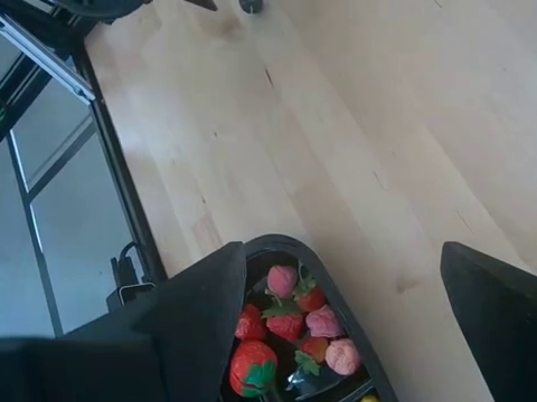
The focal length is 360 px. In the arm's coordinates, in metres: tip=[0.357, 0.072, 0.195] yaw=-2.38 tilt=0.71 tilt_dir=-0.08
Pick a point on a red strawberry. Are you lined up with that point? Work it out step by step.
Red strawberry: pixel (248, 329)
Where the gripper would land if lowered straight down: (458, 258)
Offset right in the image ≈ -0.181 m
Offset up in the image ≈ -0.067 m
Image right, in the arm's axes = (cos(yaw), sin(yaw)) = (cos(-2.38), sin(-2.38)) = (-0.724, -0.690)
Image up, in the arm's axes = (-sin(yaw), cos(yaw)) = (0.690, -0.724)
Move = offset right × image right + offset up × image up = -0.181 × (-0.724, -0.690) + (-0.067) × (0.690, -0.724) = (0.085, 0.173) m
Goal = tip + move = (0.357, 0.072) + (0.085, 0.173) = (0.442, 0.245) m
Length of the move = √(0.085² + 0.173²) = 0.193 m
Lined up (within 0.02 m)? 0.193 ≥ 0.02, so no
